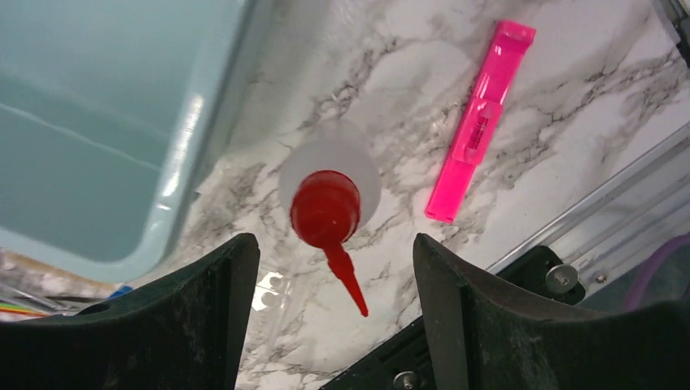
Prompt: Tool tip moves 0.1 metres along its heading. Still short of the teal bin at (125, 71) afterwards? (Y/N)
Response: Y

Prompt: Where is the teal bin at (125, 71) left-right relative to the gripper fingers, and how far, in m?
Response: left by 0.164 metres

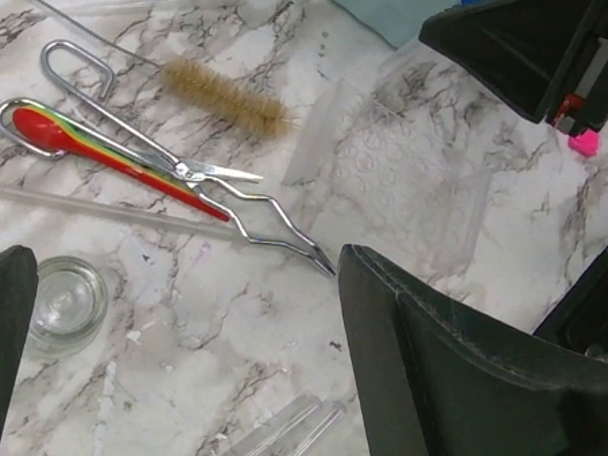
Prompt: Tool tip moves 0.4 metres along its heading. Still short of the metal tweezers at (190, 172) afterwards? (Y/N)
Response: N

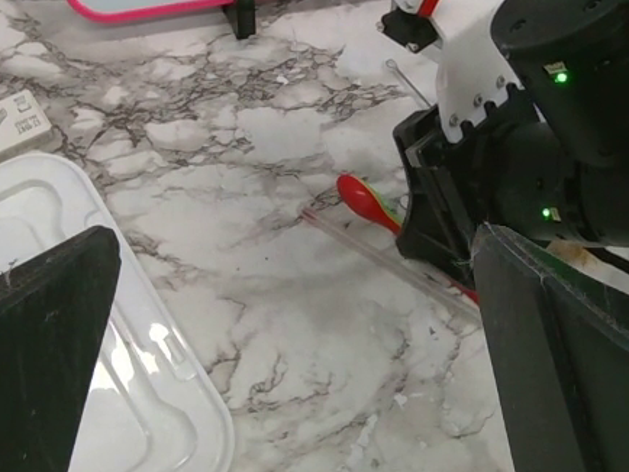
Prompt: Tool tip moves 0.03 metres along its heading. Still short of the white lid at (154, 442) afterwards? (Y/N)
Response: N

